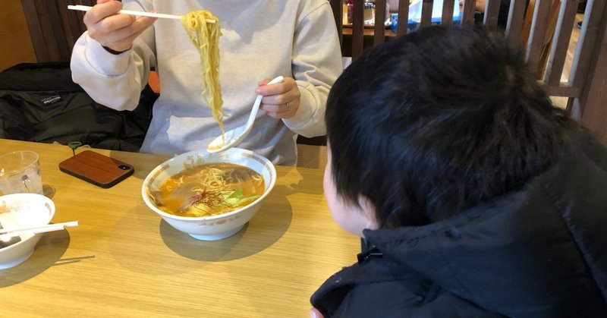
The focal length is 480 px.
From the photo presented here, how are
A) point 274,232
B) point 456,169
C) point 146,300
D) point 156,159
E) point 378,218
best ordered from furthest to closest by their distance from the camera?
point 156,159, point 274,232, point 146,300, point 378,218, point 456,169

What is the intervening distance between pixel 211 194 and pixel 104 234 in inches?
9.4

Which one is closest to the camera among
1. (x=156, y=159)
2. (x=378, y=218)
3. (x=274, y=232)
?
(x=378, y=218)

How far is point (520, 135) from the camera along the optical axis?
51 centimetres

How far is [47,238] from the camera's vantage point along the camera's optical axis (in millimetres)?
1009

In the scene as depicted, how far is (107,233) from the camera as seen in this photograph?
3.35 ft

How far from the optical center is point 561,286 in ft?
1.65

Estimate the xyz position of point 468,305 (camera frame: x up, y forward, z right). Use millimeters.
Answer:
(-172, 561, 193)

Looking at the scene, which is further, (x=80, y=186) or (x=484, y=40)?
(x=80, y=186)

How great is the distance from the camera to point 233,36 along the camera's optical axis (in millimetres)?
1375

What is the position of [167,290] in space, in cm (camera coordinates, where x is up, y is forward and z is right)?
(-24, 87, -25)

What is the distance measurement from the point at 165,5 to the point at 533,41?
54.1 inches

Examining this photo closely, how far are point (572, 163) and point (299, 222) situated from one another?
63 centimetres

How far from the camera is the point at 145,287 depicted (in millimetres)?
877

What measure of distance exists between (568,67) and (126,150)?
14.4ft

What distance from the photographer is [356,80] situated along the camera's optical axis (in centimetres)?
59

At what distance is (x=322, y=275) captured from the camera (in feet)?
2.94

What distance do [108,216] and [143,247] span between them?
15cm

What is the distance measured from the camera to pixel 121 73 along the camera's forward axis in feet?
4.00

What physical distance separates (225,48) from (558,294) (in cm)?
111

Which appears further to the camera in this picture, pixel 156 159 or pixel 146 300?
pixel 156 159

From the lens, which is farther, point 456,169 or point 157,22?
point 157,22

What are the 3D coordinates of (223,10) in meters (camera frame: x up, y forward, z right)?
(0.43, 1.37, -0.23)
